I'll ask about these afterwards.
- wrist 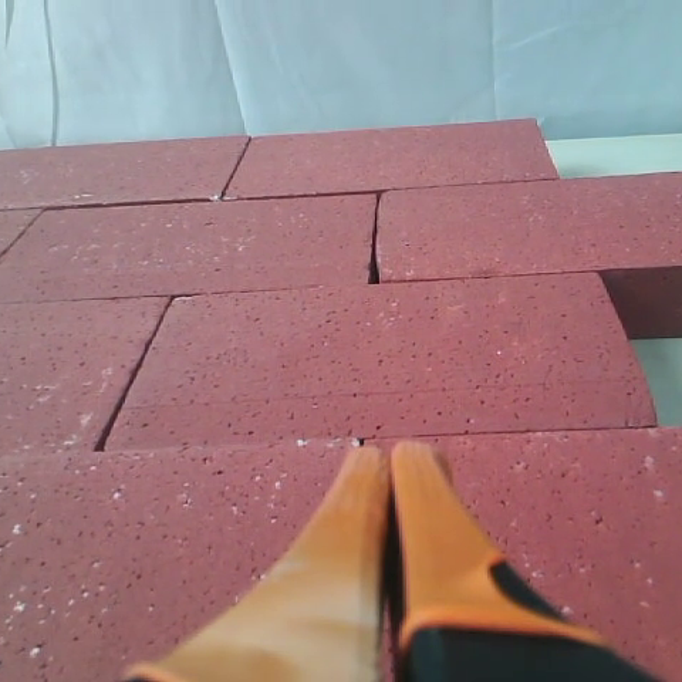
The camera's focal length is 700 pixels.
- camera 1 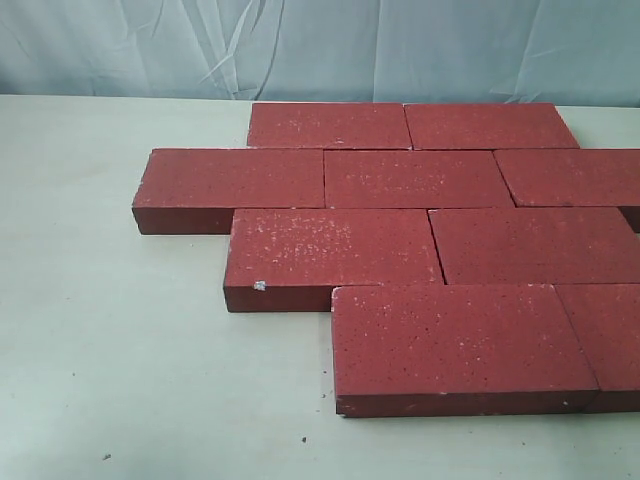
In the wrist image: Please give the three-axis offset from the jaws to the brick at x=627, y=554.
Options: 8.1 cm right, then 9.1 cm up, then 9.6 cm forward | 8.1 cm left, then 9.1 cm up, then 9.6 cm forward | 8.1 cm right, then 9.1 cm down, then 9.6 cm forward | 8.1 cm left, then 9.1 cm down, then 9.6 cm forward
8.1 cm right, then 9.1 cm down, then 9.6 cm forward

